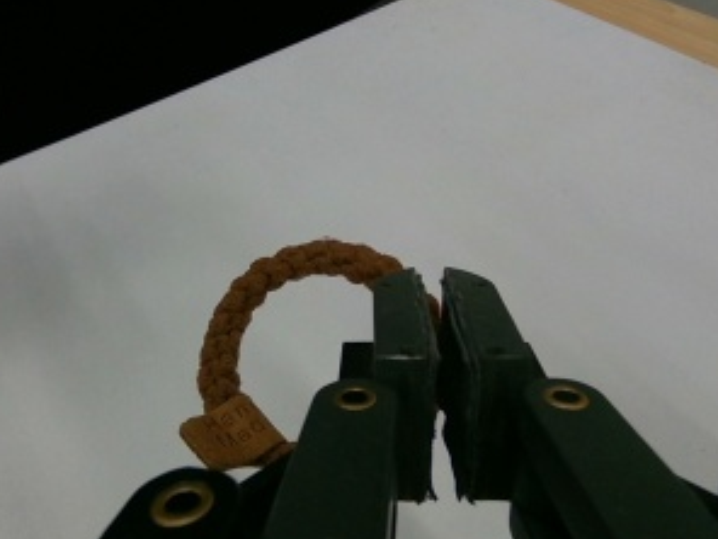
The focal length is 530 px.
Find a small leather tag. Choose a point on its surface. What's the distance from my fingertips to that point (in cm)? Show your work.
Where the fingertips would meet: at (426, 309), depth ≈ 11.2 cm
Small leather tag: at (229, 435), depth ≈ 8.1 cm
Forward = object depth - fingertip depth = 8.1 - 11.2 = -3.1 cm
Right of the fingertips ≈ -3.3 cm
Down from the fingertips ≈ 1.8 cm
Distance = √(forward² + right² + down²) = √((-3.1)² + (-3.3)² + 1.8²) = 4.9 cm
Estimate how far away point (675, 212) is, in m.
0.246
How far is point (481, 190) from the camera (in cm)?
26.5
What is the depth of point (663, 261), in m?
0.228
